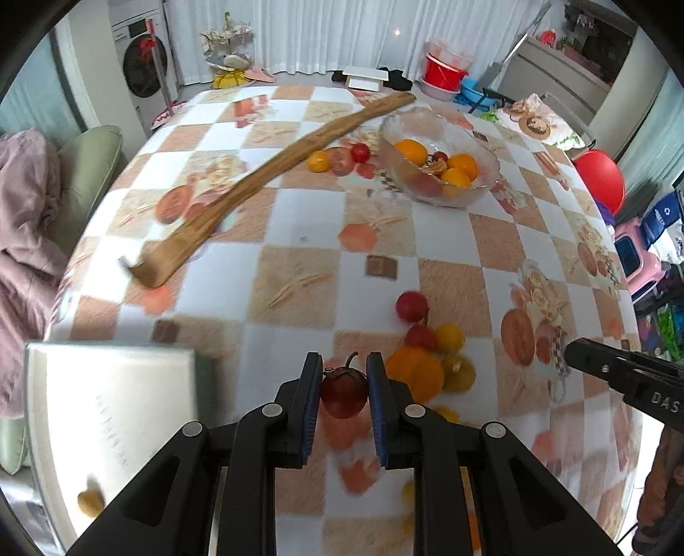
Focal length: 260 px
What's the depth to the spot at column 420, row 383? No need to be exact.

Approximately 0.14 m

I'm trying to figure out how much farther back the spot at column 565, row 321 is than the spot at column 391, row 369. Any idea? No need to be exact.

Approximately 0.05 m

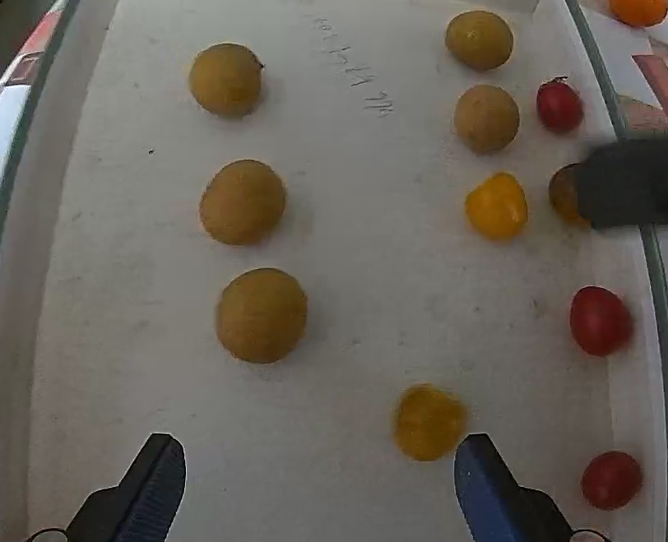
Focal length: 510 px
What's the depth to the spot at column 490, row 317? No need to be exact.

Approximately 0.16 m

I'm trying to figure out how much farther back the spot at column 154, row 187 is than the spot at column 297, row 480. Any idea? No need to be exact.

Approximately 0.03 m

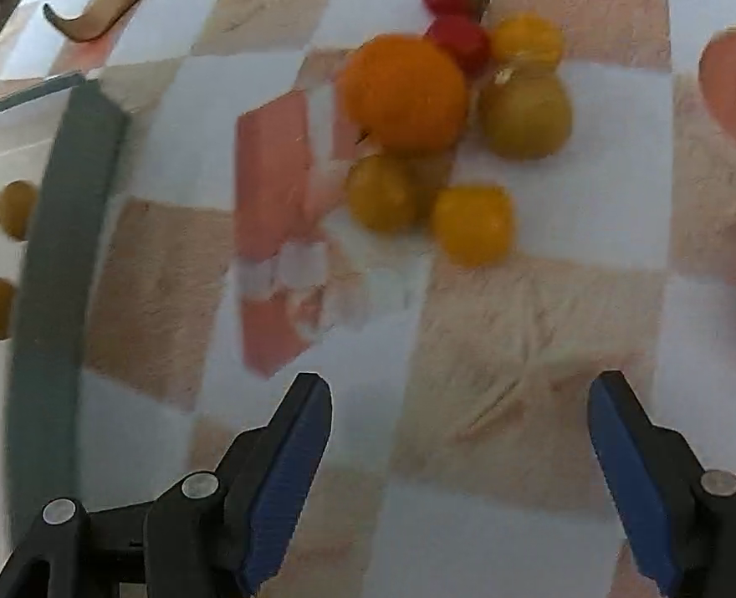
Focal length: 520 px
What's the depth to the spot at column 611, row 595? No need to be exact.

Approximately 0.11 m

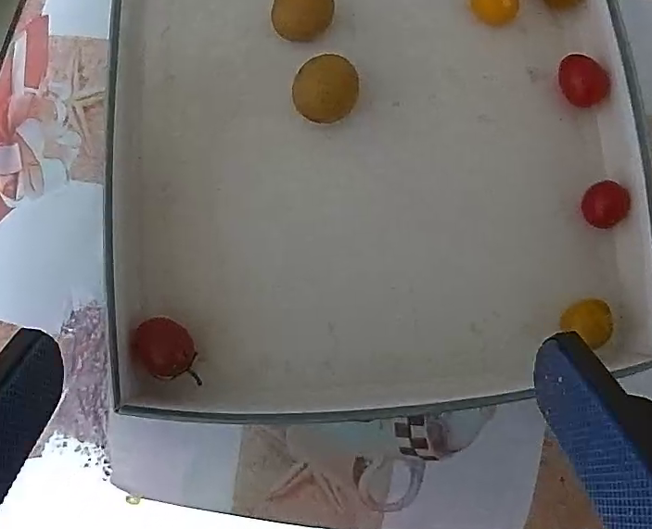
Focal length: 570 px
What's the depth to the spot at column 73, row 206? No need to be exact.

Approximately 0.23 m

